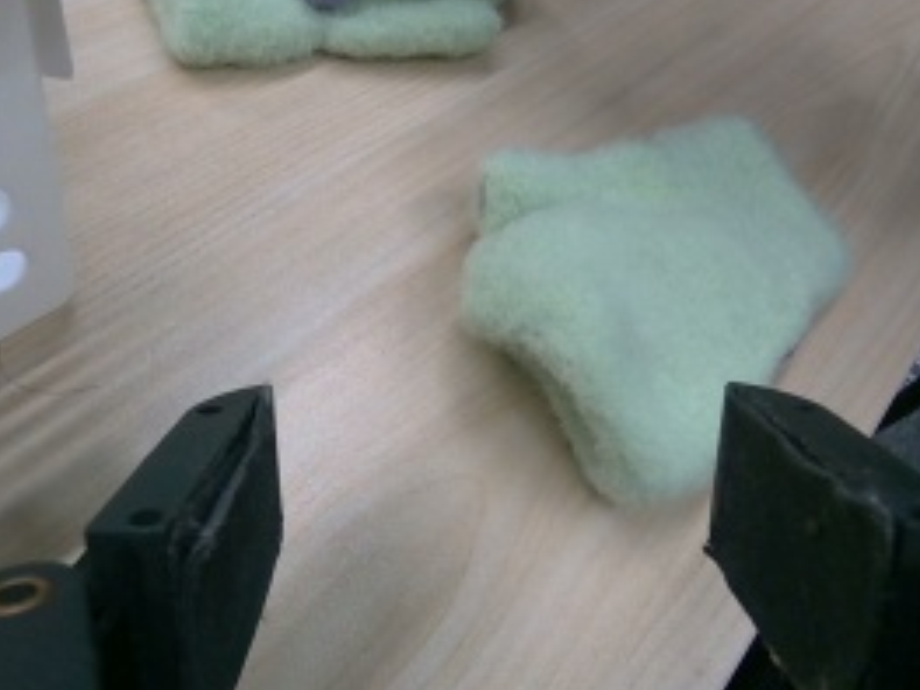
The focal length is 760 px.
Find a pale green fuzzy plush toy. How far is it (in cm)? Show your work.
Position in the image: (243, 12)
Opposite edges: (152, 14), (498, 14)
Size in the image = 498 - 152 = 346 px
Real size: about 9.3 cm
Distance from the camera = focal length * real size / size in the image = 760 * 9.3 / 346 = 20.4 cm
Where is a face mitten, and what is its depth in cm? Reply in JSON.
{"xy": [655, 271], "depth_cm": 17.3}
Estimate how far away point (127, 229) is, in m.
0.164
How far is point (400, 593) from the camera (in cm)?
14.2
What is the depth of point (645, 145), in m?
0.200
